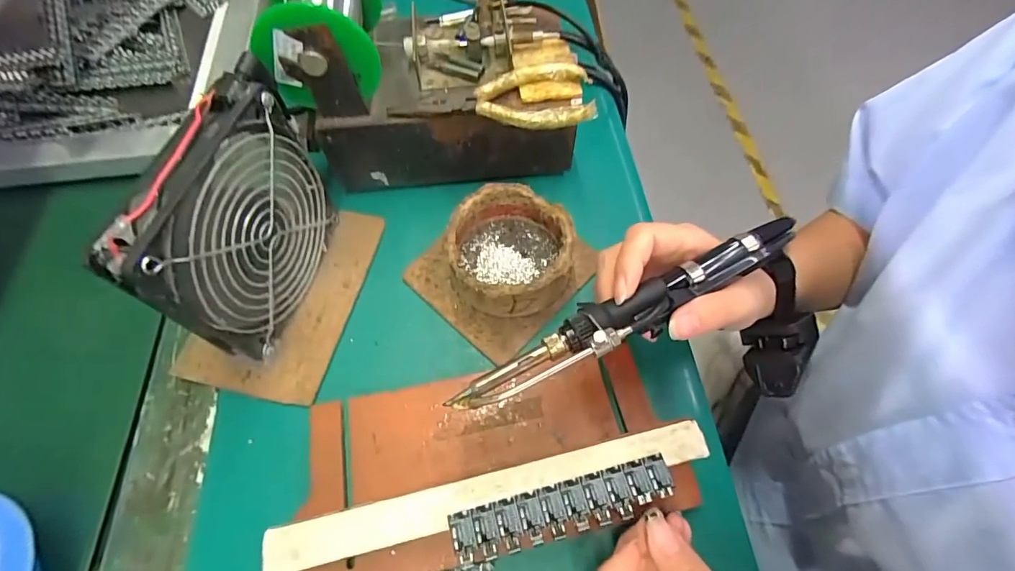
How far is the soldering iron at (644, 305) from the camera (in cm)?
23.3
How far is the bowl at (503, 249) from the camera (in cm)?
30.7
